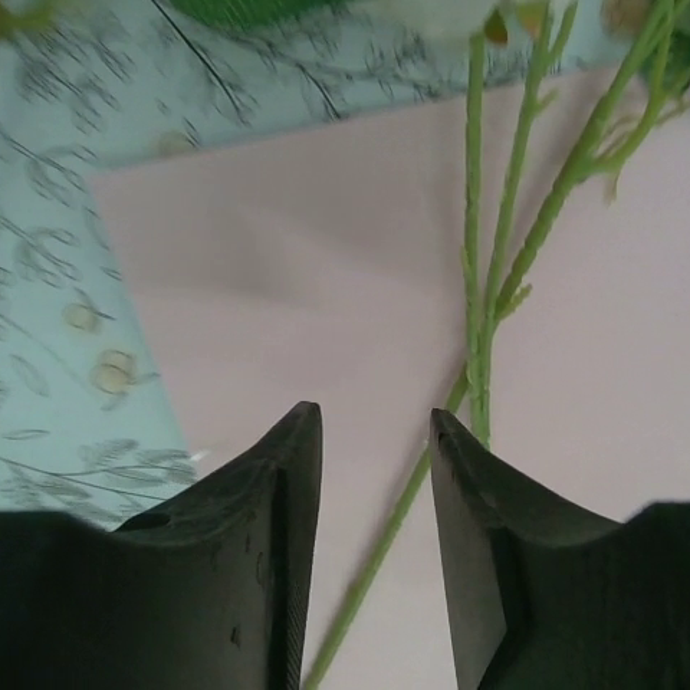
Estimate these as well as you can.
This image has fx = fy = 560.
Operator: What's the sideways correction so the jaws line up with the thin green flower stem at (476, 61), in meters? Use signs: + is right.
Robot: +0.030
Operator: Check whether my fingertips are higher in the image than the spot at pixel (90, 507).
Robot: Yep.
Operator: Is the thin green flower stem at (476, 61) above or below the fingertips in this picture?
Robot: Above.
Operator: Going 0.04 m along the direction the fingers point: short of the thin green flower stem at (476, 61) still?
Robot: Yep.
